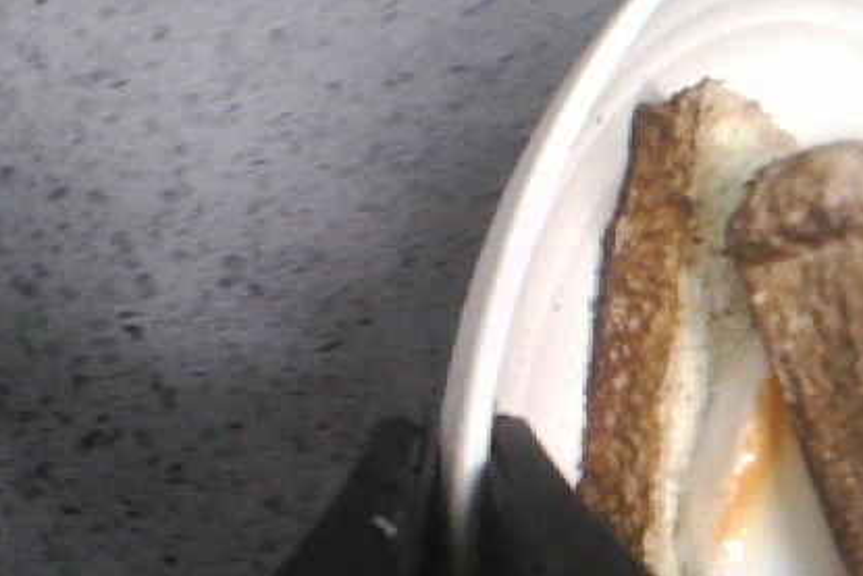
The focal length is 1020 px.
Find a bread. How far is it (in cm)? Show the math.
Position in the image: (670, 315)
Endpoints: (597, 314), (740, 343)
Size in pixels = √((740 - 597)² + (343 - 314)²) = 146 px
Physical size ≈ 2.4 cm
Depth = focal length · physical size / size in pixels = 1020 · 2.4 / 146 = 16.8 cm
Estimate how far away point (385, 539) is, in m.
0.092
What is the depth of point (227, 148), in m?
0.172
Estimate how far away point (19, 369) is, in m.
0.150
